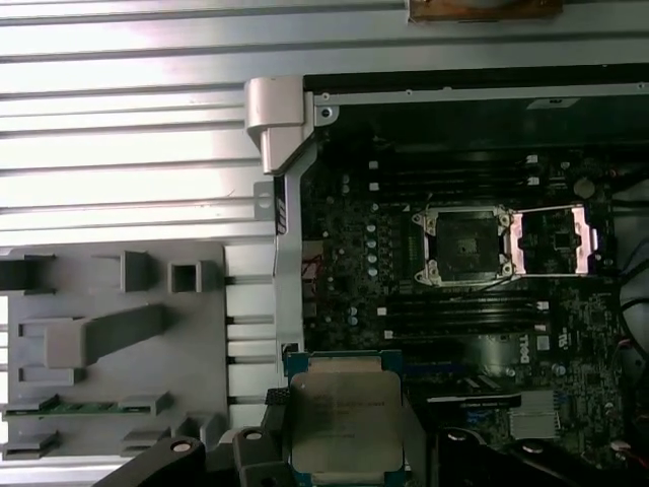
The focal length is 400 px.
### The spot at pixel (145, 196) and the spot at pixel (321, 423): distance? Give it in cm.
33.6cm

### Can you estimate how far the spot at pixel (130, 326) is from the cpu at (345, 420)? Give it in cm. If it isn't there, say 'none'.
24.9cm

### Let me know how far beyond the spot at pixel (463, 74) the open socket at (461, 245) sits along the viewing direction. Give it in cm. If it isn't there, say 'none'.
14.3cm

